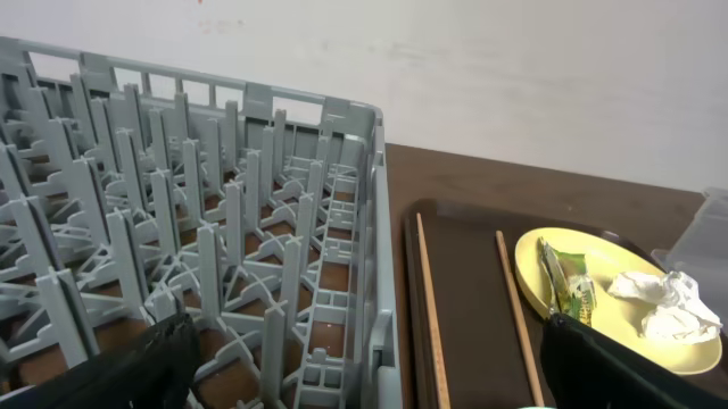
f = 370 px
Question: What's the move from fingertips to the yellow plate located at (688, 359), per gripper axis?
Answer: right 27.7 centimetres, then down 18.5 centimetres, then forward 15.4 centimetres

